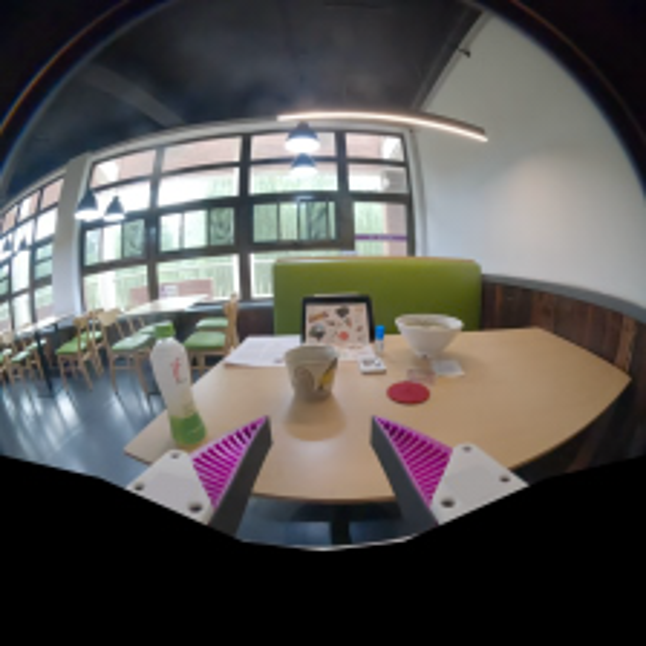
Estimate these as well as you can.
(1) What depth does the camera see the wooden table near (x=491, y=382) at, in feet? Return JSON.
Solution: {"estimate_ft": 1.6}
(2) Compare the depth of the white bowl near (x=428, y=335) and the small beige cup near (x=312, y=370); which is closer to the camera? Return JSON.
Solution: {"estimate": "small beige cup"}
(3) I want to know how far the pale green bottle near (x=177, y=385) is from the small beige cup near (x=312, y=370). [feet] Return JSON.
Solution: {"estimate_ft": 0.8}
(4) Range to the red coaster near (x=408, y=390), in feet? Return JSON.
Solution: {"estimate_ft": 1.6}
